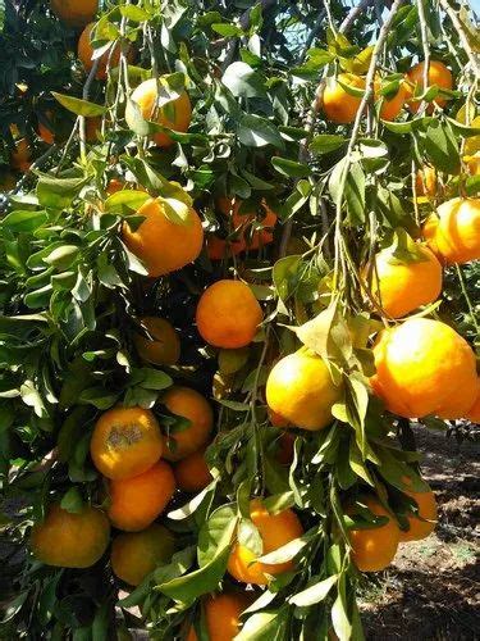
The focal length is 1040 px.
What is the real-world size of the orange at (270, 541) at its longest? Use cm.
7.2 cm

